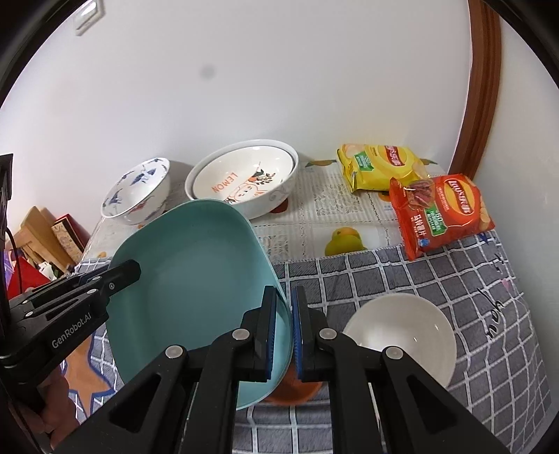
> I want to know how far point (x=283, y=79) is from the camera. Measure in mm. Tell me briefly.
Point (x=283, y=79) lies at roughly 315 mm from the camera.
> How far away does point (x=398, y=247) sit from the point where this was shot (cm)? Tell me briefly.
Point (x=398, y=247) is at a depth of 28.0 cm.
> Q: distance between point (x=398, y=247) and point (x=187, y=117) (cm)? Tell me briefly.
Point (x=187, y=117) lies at a distance from point (x=398, y=247) of about 45.2 cm.
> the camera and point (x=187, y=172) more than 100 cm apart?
No.
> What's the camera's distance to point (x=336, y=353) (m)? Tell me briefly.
Looking through the camera, point (x=336, y=353) is about 0.064 m away.
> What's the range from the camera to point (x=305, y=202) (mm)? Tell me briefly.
The range from the camera to point (x=305, y=202) is 362 mm.
